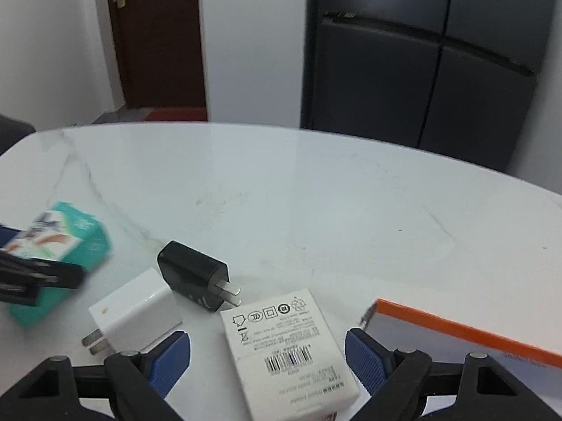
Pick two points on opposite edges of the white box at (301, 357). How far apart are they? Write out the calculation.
Actual span ≈ 5.1 cm
Opposite edges: (239, 377), (338, 346)
Span in the image = √((338 - 239)² + (377 - 346)²) = 104 px
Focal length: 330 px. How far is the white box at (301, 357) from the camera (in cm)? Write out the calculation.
Distance = focal length · actual span / span in the image = 330 · 5.1 / 104 = 16.2 cm
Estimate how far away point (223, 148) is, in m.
0.34
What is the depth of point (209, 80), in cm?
101.7
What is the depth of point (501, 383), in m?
0.07
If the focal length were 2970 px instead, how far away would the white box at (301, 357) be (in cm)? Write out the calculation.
Distance = focal length · actual span / span in the image = 2970 · 5.1 / 104 = 145.6 cm
